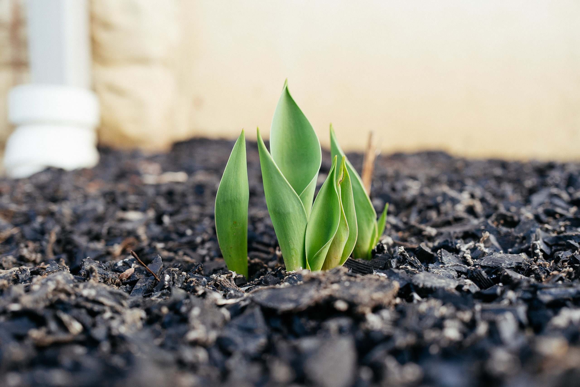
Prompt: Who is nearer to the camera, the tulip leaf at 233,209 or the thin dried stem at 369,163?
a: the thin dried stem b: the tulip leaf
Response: b

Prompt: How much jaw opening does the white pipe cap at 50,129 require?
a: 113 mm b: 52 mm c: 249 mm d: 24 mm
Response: a

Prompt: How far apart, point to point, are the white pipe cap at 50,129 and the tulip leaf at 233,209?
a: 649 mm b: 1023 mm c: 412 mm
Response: c

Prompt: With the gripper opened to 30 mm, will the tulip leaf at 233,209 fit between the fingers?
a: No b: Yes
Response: b

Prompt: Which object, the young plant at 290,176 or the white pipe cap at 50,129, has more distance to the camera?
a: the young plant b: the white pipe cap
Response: b

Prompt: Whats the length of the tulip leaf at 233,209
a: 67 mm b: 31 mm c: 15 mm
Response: a

